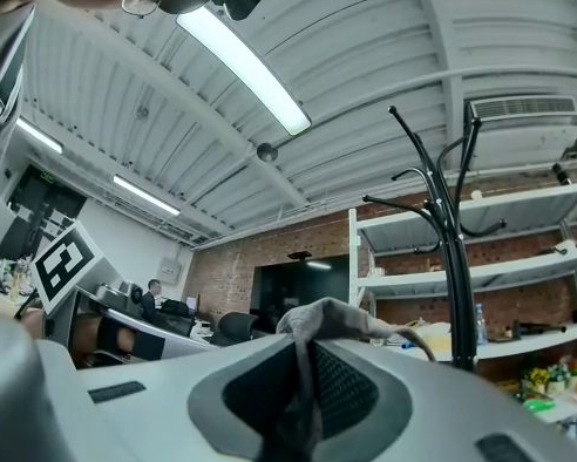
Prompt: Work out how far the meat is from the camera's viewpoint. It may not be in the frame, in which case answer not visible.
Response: not visible

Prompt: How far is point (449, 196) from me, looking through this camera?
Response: 1.1 ft

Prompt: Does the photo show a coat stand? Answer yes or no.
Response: yes

